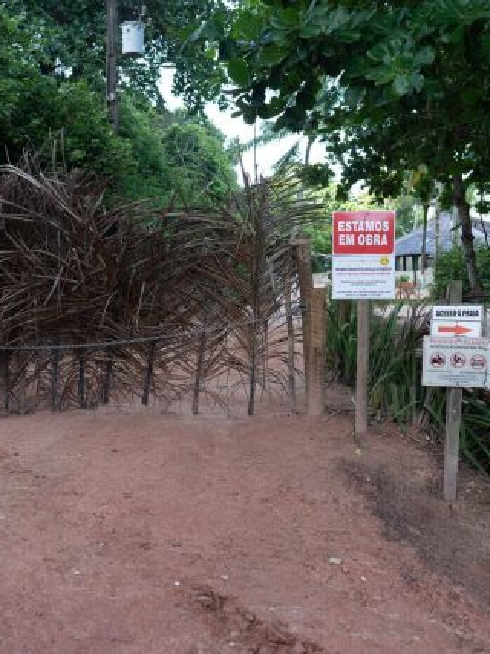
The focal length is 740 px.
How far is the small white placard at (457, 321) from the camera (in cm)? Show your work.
Opposite edges: (430, 320), (484, 321)
Real size ≈ 35.9 cm
Apparent size = √((484 − 430)² + (321 − 320)²) = 54 px
Distance = focal length × real size / apparent size = 740 × 35.9 / 54 = 492.0 cm
